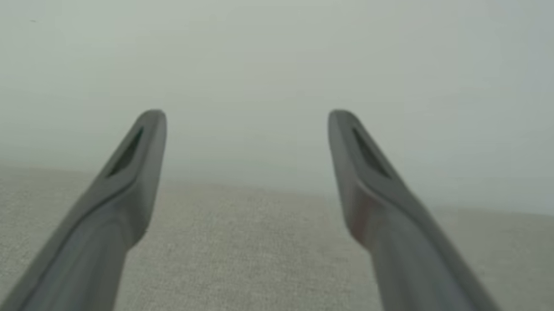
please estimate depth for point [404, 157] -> approximately 0.628 m
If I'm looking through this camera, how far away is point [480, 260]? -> approximately 0.376 m
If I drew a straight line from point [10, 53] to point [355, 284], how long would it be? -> approximately 0.670 m
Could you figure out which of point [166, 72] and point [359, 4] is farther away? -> point [166, 72]
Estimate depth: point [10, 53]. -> approximately 0.655 m
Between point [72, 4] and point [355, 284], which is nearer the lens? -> point [355, 284]
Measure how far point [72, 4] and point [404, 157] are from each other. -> approximately 0.564 m
